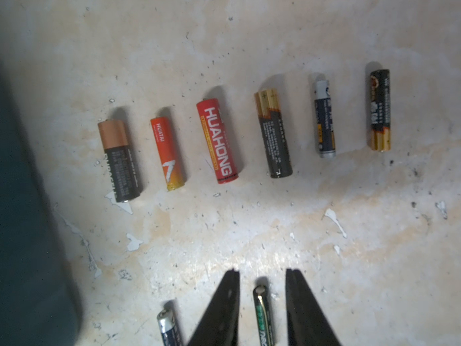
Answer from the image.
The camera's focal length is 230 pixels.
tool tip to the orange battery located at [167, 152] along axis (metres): 0.063
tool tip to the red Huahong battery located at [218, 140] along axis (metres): 0.061
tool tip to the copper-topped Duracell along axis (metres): 0.061
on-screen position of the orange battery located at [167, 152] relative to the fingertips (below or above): above
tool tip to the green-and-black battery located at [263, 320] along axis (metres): 0.024
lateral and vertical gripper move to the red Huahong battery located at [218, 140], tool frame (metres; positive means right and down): -0.025, -0.036
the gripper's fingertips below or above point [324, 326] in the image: above
